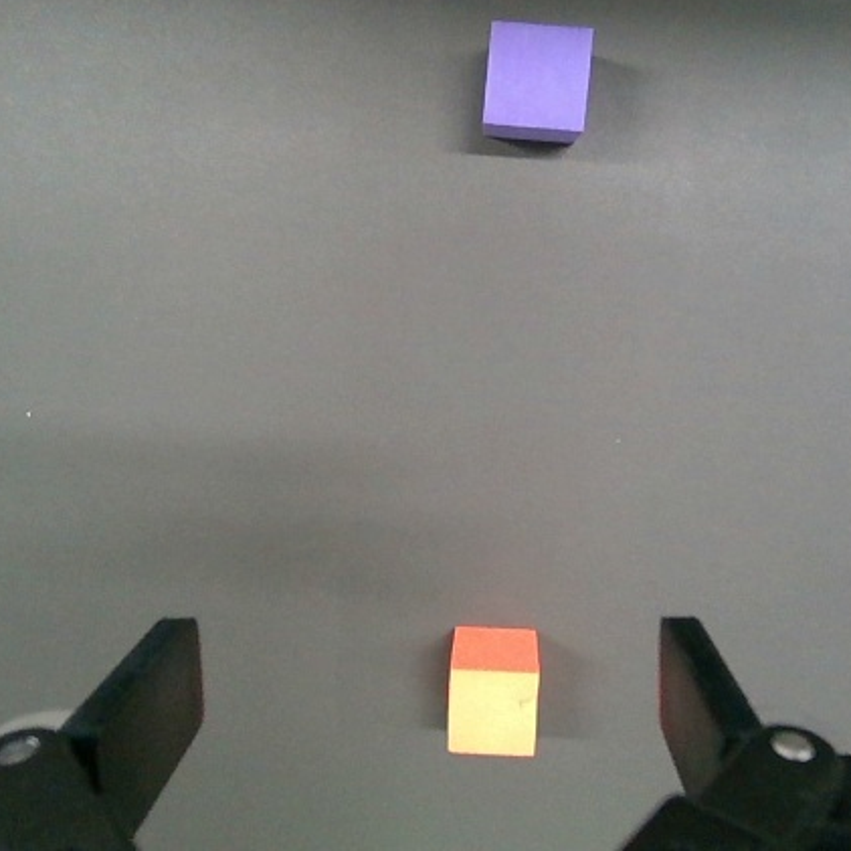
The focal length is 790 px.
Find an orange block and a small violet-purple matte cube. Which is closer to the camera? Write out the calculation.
Orange block: pixel (494, 680), depth ≈ 52.6 cm
Small violet-purple matte cube: pixel (538, 63), depth ≈ 46.3 cm
Compare the depths: 46.3 < 52.6
Answer: small violet-purple matte cube
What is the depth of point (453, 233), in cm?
53.9
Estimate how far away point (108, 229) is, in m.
0.55
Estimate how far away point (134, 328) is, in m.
0.56
